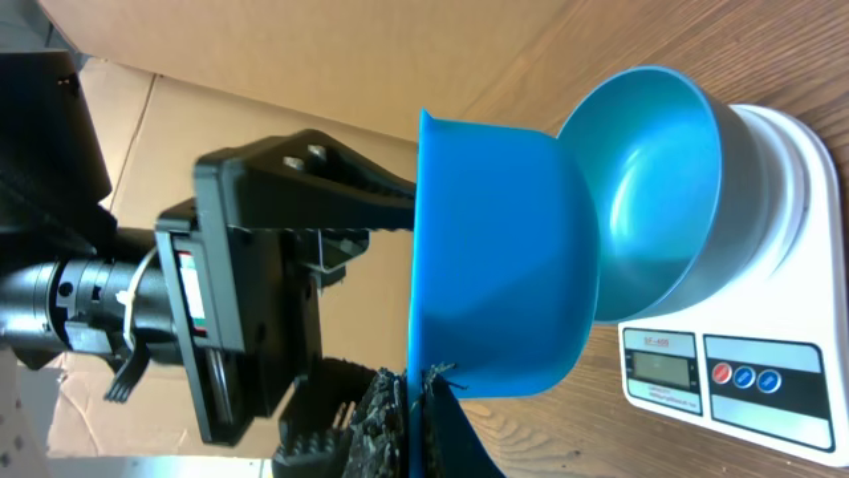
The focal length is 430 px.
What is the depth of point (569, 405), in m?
0.429
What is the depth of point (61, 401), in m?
0.610
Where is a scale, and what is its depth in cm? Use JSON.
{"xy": [735, 369], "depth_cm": 26.5}
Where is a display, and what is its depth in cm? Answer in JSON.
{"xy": [665, 369], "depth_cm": 31.2}
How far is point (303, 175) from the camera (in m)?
0.137
